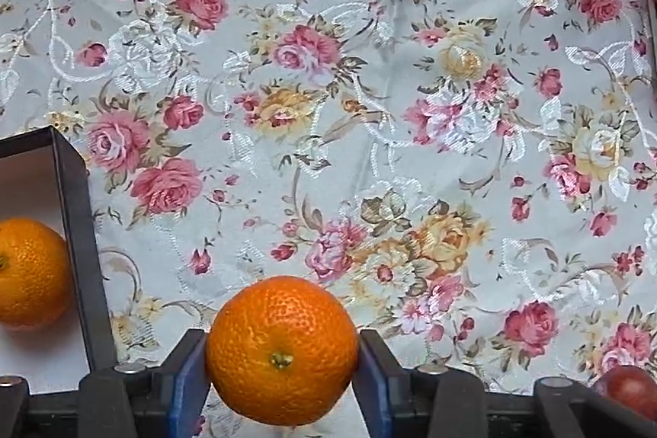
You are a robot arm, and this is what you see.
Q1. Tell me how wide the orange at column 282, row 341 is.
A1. I'd estimate 3.7 centimeters.

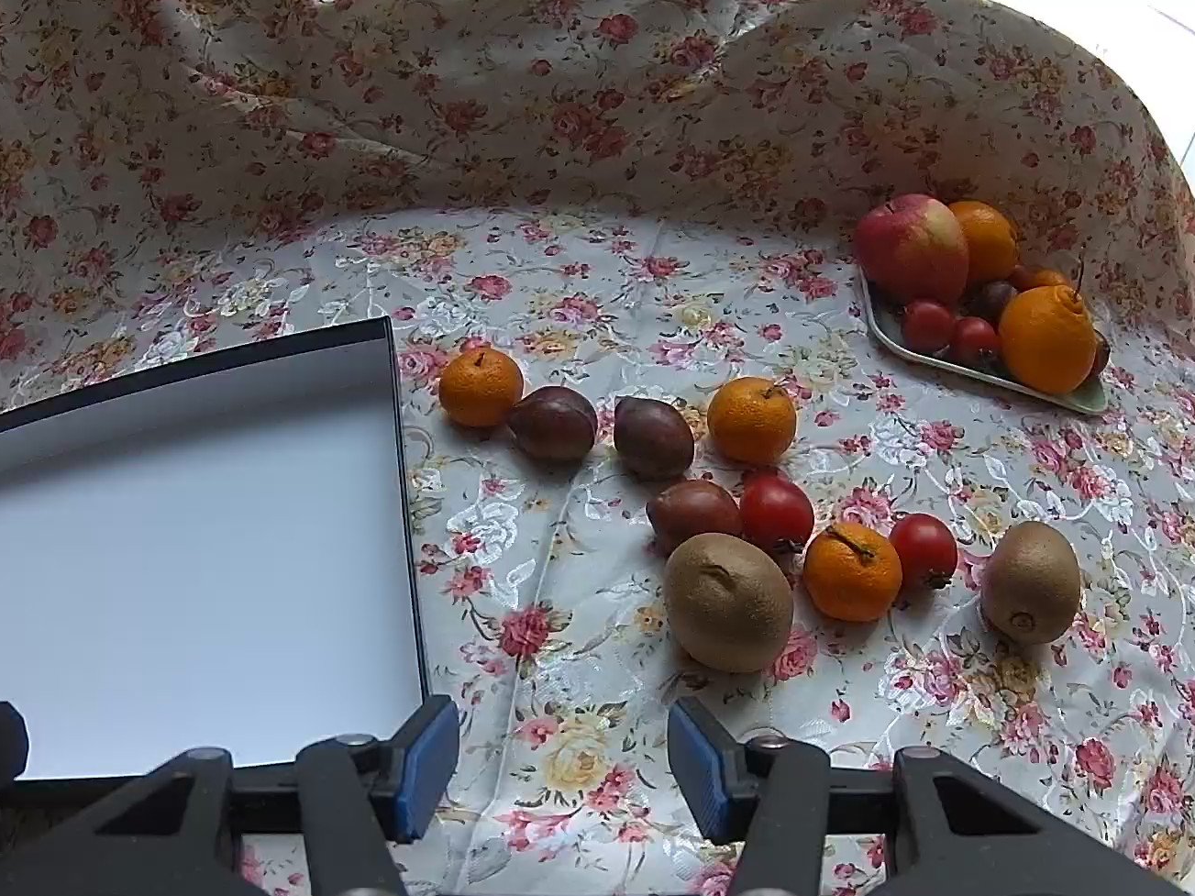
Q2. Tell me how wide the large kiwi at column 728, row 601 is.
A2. I'd estimate 4.6 centimeters.

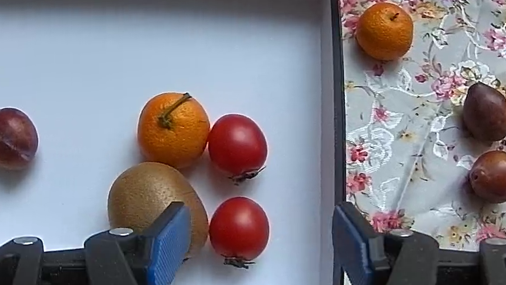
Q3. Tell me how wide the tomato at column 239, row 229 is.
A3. I'd estimate 3.4 centimeters.

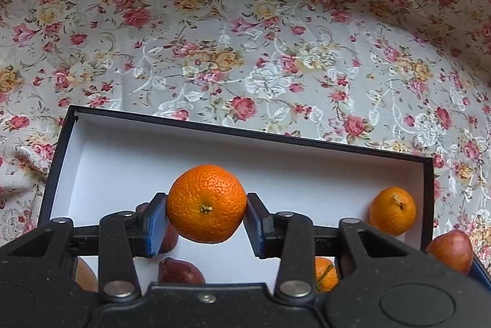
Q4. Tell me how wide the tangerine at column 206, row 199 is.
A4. I'd estimate 3.7 centimeters.

